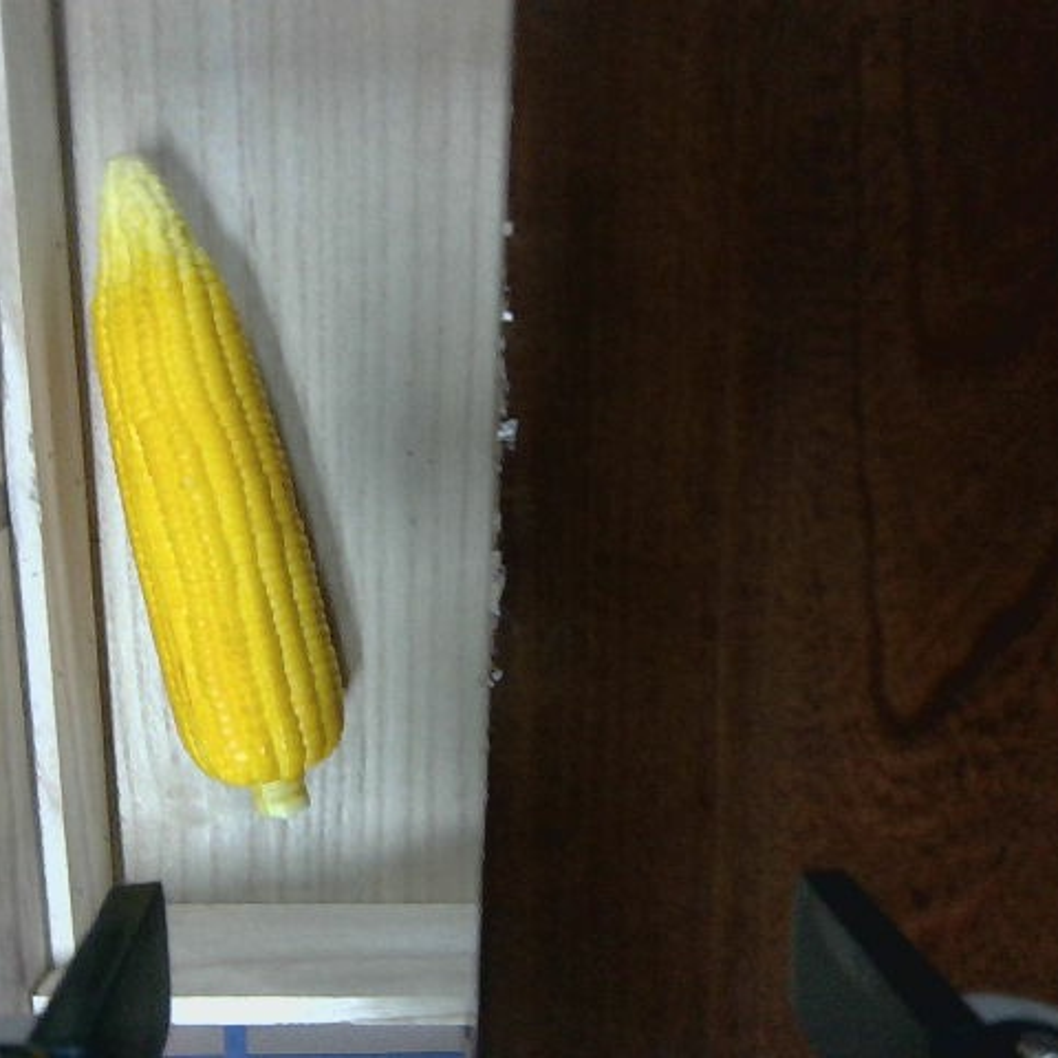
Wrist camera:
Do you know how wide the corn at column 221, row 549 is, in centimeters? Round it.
5 cm

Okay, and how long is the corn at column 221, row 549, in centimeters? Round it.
19 cm

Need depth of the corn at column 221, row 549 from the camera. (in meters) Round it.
0.28 m

